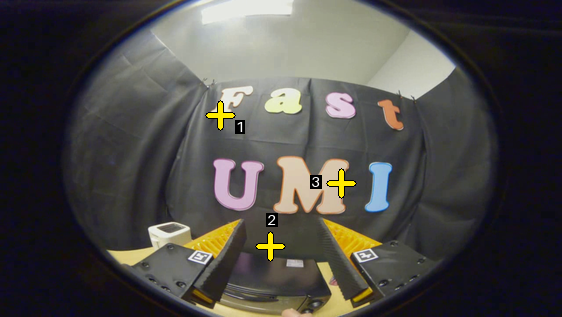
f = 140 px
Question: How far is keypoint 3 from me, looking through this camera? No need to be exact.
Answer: 64cm

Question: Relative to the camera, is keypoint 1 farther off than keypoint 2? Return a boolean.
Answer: true

